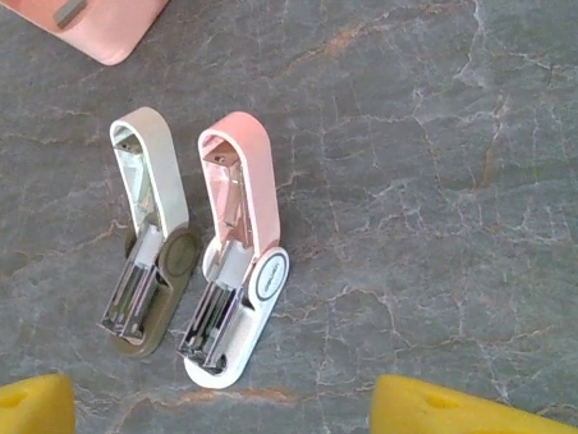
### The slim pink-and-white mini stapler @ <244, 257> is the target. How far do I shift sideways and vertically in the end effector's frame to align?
0.9 centimetres to the right; 3.5 centimetres down

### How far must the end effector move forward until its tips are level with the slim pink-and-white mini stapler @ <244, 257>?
10.8 centimetres

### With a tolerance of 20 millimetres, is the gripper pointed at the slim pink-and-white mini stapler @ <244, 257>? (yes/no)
No

